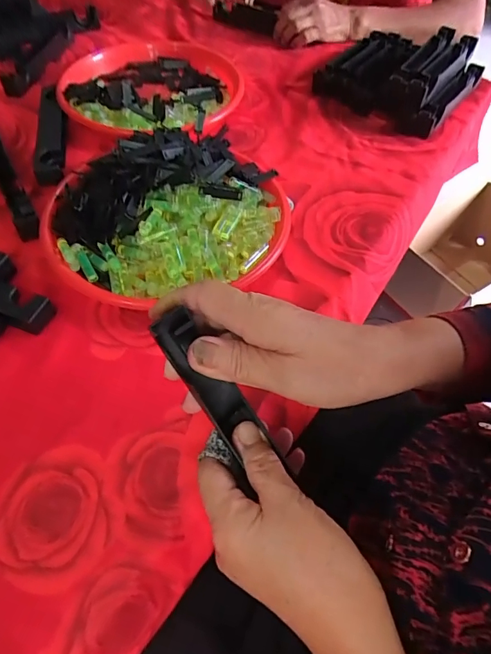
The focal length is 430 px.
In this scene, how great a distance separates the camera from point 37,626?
283 mm

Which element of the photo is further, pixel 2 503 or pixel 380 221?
pixel 380 221

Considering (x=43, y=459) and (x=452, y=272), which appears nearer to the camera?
(x=43, y=459)

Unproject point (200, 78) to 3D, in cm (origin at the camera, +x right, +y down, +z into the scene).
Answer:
(-6.9, -37.7, 65.9)

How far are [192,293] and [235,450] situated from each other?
99 mm

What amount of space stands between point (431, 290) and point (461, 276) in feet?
0.999

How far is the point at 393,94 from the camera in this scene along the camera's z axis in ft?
1.949

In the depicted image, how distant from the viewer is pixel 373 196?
527mm

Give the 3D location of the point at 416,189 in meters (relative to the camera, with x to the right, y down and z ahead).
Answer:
(0.215, -0.173, 0.546)

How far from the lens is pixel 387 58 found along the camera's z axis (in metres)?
0.676

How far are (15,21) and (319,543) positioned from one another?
84.2cm

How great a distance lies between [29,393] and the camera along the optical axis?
37.2cm

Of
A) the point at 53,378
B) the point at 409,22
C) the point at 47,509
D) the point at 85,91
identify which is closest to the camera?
the point at 47,509

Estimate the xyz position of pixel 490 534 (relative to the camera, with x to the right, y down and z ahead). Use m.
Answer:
(0.141, 0.120, 0.251)

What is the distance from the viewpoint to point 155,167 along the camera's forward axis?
452mm

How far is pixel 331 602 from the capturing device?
21.4 cm

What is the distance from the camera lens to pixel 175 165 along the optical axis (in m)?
0.462

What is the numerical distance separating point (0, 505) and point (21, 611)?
7.3 cm

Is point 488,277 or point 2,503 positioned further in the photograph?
point 488,277

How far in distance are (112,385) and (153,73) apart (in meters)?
0.507

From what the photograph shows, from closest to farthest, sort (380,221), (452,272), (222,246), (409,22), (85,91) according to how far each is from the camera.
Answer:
(222,246), (380,221), (85,91), (409,22), (452,272)

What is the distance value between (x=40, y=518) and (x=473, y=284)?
1185 millimetres

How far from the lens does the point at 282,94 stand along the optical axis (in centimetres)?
64.6
